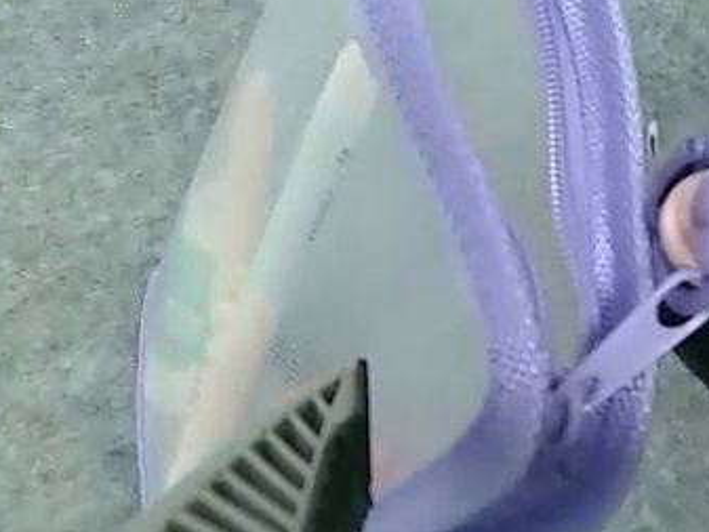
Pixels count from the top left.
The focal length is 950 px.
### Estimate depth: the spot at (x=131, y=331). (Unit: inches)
The depth is 12.9 inches.

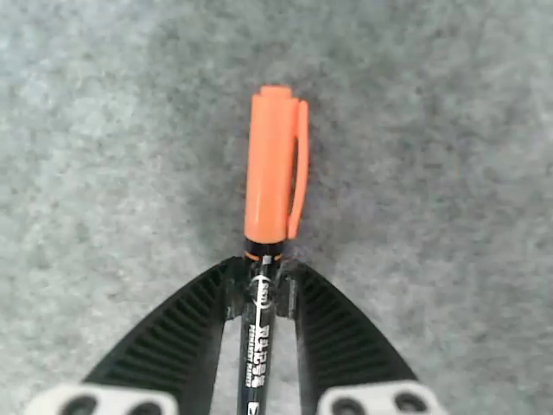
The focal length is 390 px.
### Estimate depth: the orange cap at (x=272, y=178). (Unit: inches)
The depth is 4.0 inches.

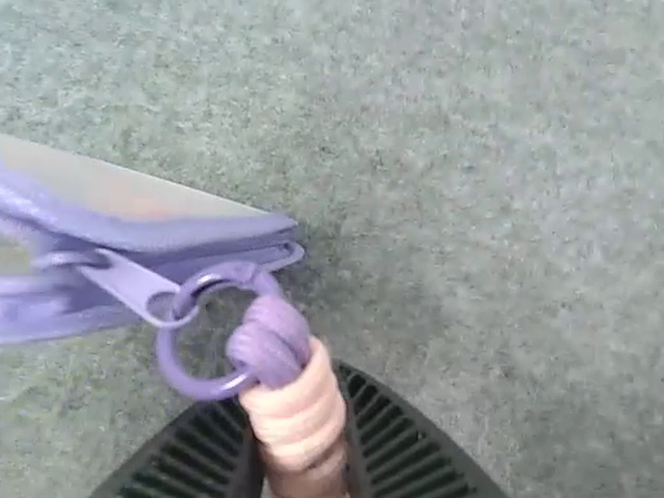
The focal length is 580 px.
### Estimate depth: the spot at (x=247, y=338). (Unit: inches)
The depth is 4.1 inches.

